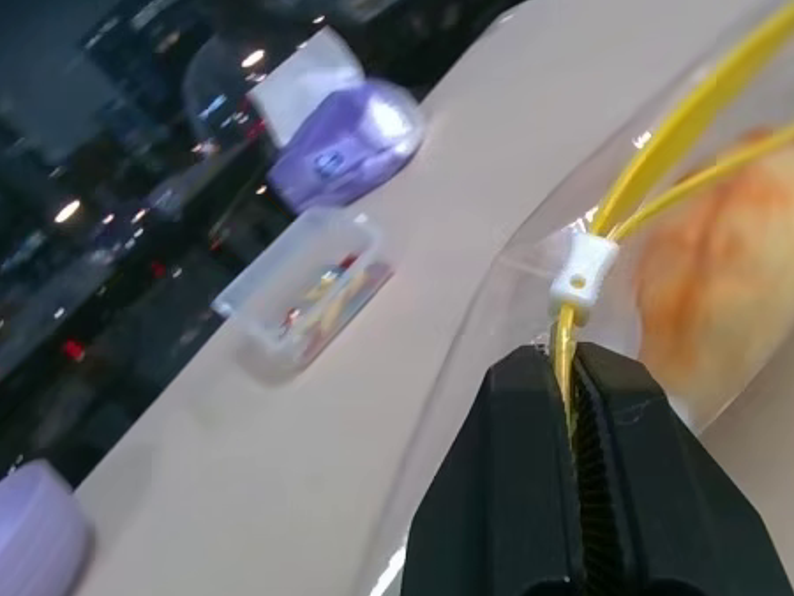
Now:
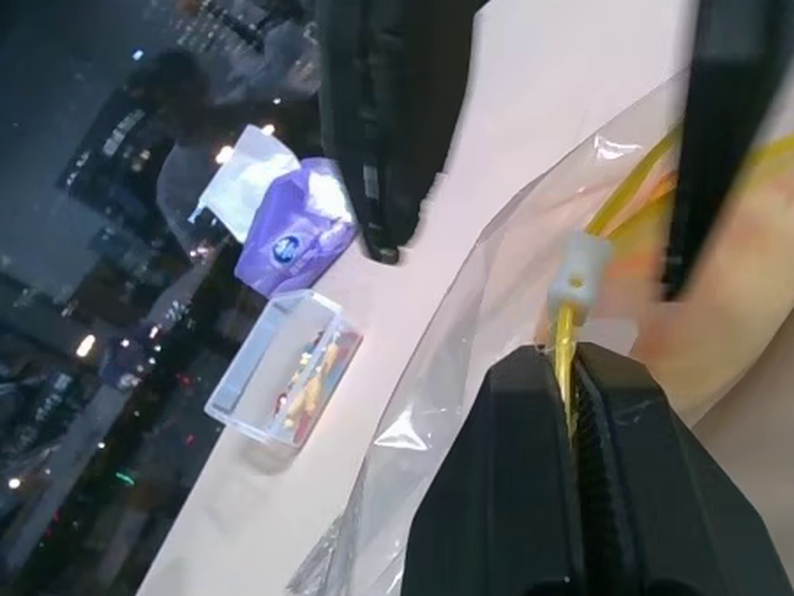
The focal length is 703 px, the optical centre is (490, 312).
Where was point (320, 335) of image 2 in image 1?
[351, 259]
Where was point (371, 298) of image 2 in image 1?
[408, 235]
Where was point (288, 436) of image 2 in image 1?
[295, 351]
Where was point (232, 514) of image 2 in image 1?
[215, 413]
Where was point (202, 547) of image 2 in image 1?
[175, 438]
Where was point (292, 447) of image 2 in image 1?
[296, 362]
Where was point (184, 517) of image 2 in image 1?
[158, 405]
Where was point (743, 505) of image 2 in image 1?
on the gripper
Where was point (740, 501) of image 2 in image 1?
on the gripper
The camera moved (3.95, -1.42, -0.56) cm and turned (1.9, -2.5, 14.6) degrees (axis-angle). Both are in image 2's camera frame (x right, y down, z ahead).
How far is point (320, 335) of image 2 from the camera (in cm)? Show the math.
In image 1: (351, 259)
Lens distortion: small
Corrected for the turn = (351, 259) rotated by (-1.9, 2.5, -14.6) degrees = (377, 315)
Disparity in x = 377 - 320 = 57 px
Pixels from centre = 377 - 490 = -113 px
Depth = (focal length * move right - pixels from centre * move ahead) / disparity = (703 * 3.95 - (-113) * (-0.56)) / 57 = (2776.85 - 63.28) / 57 = 2713.57 / 57 = 47.6 cm
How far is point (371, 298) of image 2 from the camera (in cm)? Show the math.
In image 1: (408, 235)
Lens distortion: small
Corrected for the turn = (408, 235) rotated by (-1.9, 2.5, -14.6) degrees = (425, 278)
Disparity in x = 425 - 371 = 54 px
Pixels from centre = 425 - 490 = -65 px
Depth = (focal length * move right - pixels from centre * move ahead) / disparity = (703 * 3.95 - (-65) * (-0.56)) / 54 = (2776.85 - 36.4) / 54 = 2740.45 / 54 = 50.7 cm
